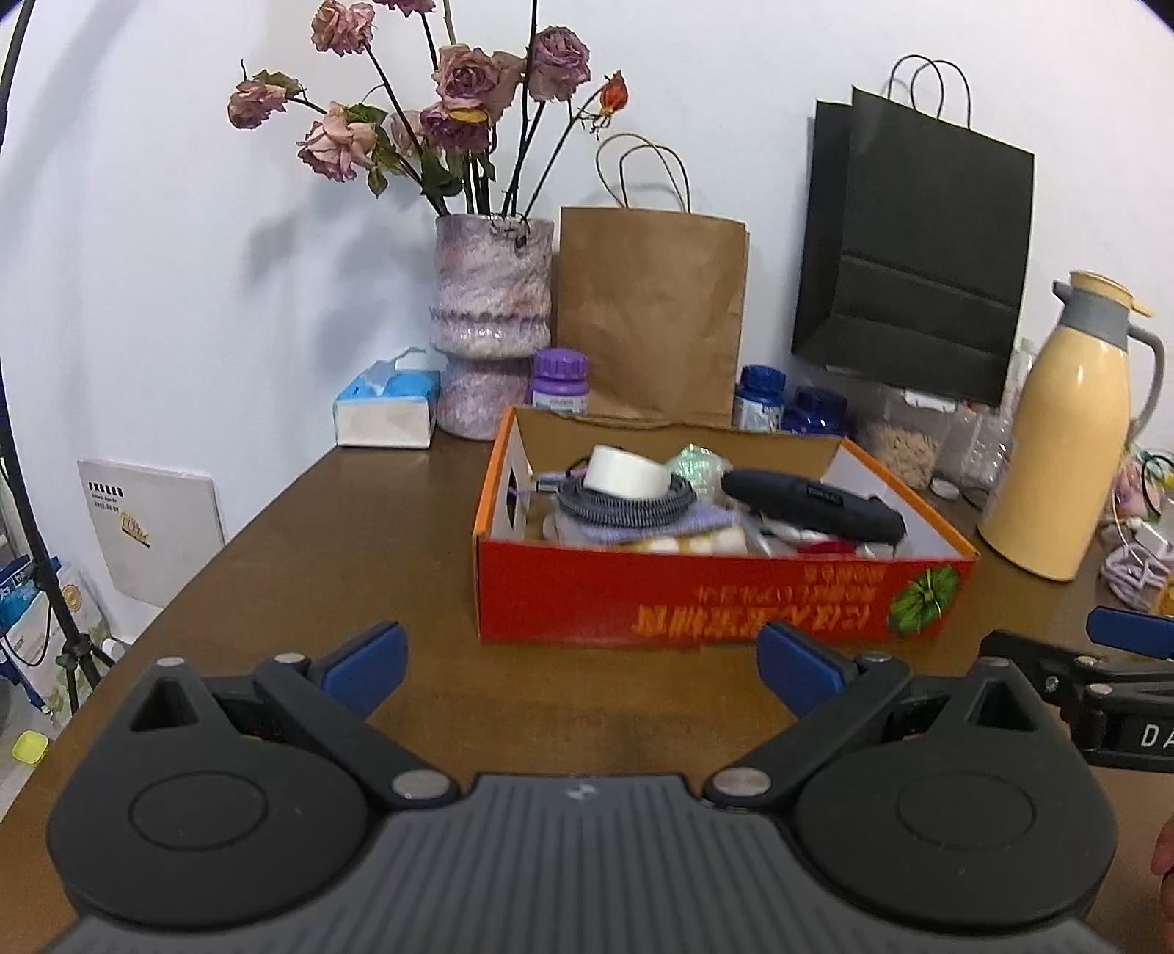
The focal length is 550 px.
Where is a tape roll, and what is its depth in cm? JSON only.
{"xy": [625, 475], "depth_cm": 32.5}
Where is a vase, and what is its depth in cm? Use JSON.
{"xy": [491, 312], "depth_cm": 51.3}
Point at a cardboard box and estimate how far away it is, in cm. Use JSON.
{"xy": [540, 591], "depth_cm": 28.5}
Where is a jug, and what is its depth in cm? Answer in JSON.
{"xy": [1049, 465], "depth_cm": 39.0}
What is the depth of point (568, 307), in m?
0.582
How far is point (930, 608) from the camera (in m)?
0.313
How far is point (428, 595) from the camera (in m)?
0.337
